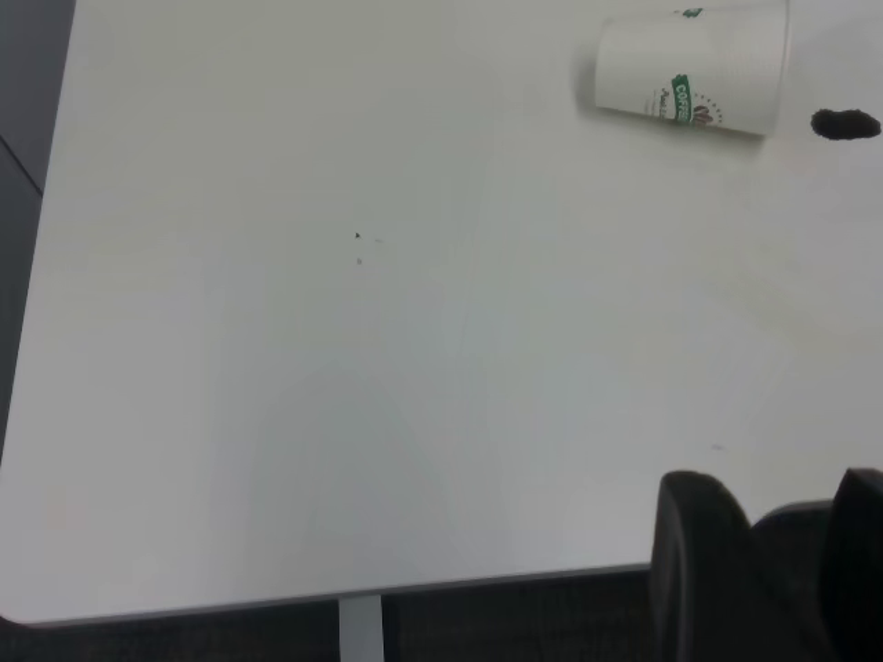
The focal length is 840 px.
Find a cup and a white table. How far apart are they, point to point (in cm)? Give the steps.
Cup: pixel (690, 69), depth: about 54.8 cm
White table: pixel (345, 413), depth: about 50.9 cm
Difference in the image plane: about 30.8 cm
Depth difference = 54.8 - 50.9 = 3.9 cm
Distance = sqrt(difference in the image plane^2 + depth difference^2) = sqrt(30.8^2 + 3.9^2) = 31.0 cm
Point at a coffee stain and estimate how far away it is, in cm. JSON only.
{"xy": [846, 124], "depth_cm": 58.9}
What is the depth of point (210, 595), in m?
0.465
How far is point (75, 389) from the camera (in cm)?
52.3
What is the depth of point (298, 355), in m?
0.528
